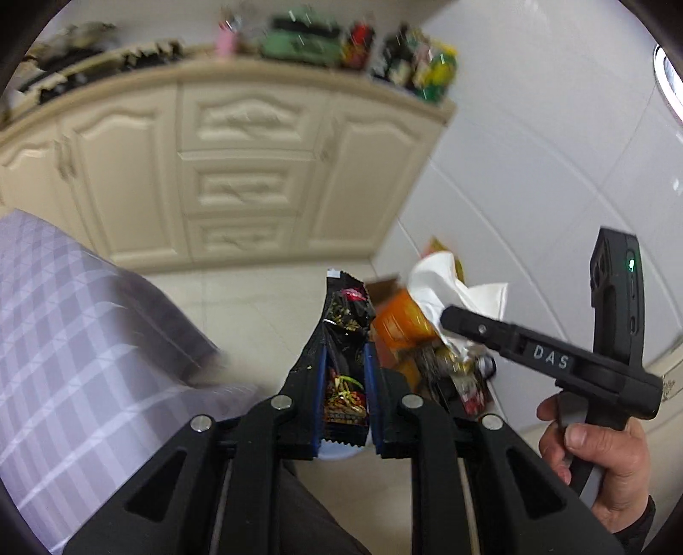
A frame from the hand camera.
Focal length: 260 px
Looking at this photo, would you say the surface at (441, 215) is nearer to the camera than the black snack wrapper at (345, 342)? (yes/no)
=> No.
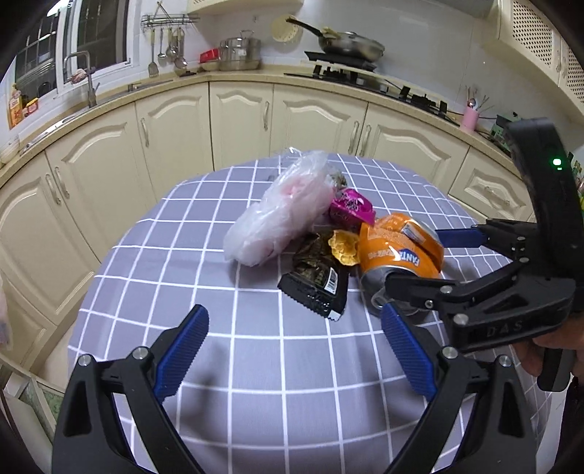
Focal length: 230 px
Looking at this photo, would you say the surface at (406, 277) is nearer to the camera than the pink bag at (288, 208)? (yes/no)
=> Yes.
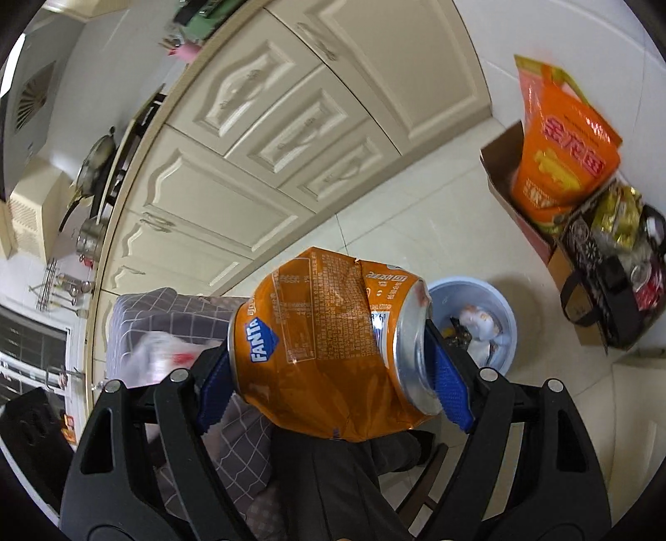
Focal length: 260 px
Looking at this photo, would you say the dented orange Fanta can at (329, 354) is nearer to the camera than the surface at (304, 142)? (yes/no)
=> Yes.
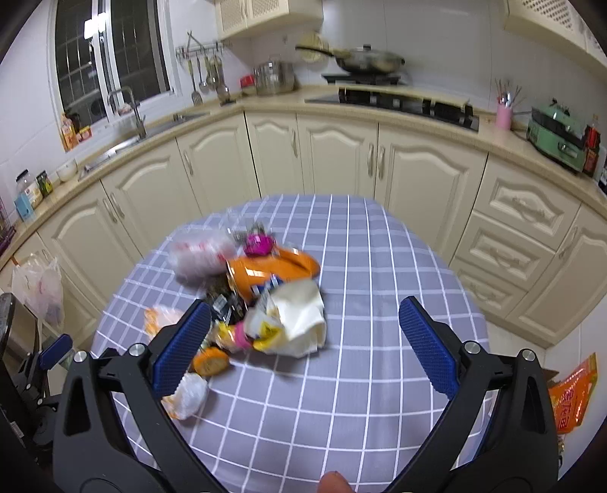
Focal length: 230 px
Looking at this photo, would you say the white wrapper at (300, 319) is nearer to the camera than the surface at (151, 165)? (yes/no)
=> Yes.
